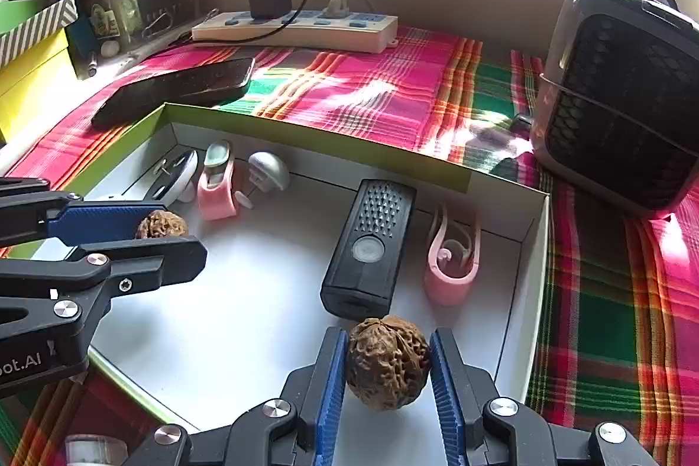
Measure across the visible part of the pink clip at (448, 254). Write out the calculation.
Actual span ≈ 2.2 cm
Edges: (428, 252), (479, 258)
Span in pixels = sqrt((479 - 428)^2 + (258 - 252)^2) = 51 px
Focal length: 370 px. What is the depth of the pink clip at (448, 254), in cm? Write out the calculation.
Depth = focal length * actual span / span in pixels = 370 * 2.2 / 51 = 16.0 cm
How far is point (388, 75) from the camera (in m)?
0.298
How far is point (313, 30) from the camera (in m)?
0.333
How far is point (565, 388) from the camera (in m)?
0.134
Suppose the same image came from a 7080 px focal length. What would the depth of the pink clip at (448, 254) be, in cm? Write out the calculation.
Depth = focal length * actual span / span in pixels = 7080 * 2.2 / 51 = 305.4 cm
